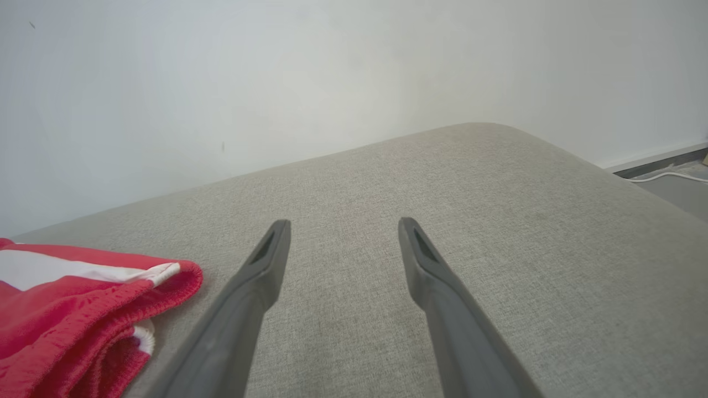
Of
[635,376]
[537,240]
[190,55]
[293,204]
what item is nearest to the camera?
[635,376]

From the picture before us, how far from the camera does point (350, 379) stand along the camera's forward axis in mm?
130

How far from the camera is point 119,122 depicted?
0.427 m

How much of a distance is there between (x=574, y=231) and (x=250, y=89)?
0.460 meters

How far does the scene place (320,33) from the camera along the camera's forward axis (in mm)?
407

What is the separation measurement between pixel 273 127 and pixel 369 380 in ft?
1.448

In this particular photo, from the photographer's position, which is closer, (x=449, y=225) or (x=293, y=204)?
(x=449, y=225)

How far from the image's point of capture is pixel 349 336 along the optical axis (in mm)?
145

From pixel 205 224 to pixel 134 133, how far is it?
0.332m

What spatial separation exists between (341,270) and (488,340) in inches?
4.96

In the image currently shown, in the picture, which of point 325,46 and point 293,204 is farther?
point 325,46

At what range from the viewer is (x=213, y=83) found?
0.421m

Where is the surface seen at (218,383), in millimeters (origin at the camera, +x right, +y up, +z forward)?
(-28, -34, 56)

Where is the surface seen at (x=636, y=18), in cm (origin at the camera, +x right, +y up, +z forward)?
(50.3, 36.0, 44.3)

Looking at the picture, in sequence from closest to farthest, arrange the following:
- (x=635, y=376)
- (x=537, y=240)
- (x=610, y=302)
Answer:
(x=635, y=376) < (x=610, y=302) < (x=537, y=240)

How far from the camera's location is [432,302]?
77mm

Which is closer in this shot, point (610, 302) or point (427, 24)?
point (610, 302)

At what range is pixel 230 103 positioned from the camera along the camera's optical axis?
43.9 cm

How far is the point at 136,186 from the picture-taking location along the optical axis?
48.3cm

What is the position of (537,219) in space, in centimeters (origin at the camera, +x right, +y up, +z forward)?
(13.5, 0.1, 19.8)

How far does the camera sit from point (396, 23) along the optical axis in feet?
1.355

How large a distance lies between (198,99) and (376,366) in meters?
0.476

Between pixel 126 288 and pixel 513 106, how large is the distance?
0.616m
